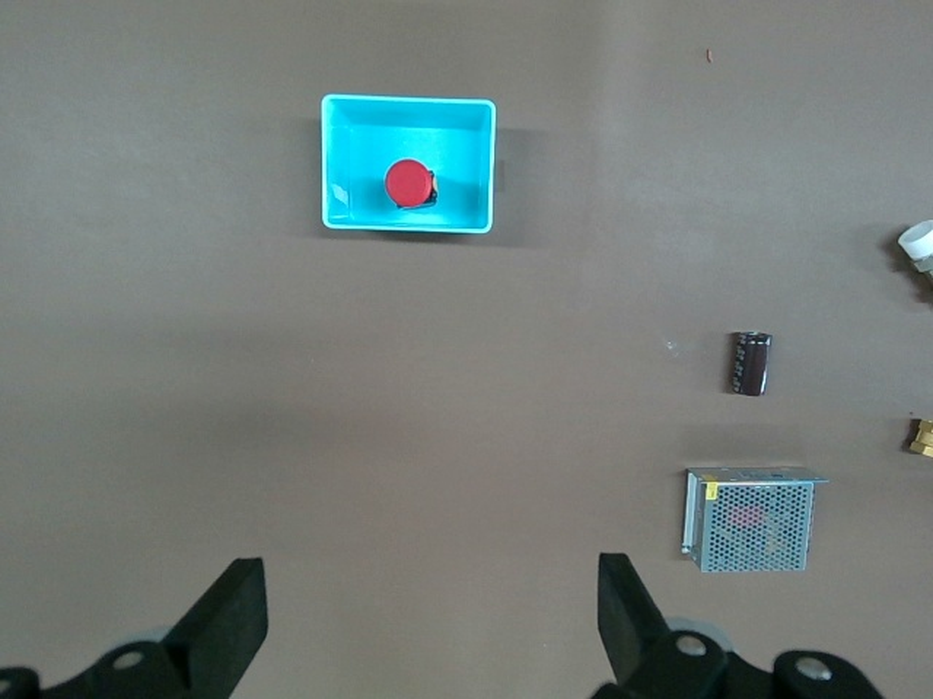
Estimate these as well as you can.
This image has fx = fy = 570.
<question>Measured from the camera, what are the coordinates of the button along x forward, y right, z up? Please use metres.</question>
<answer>0.466, -0.051, 0.143</answer>
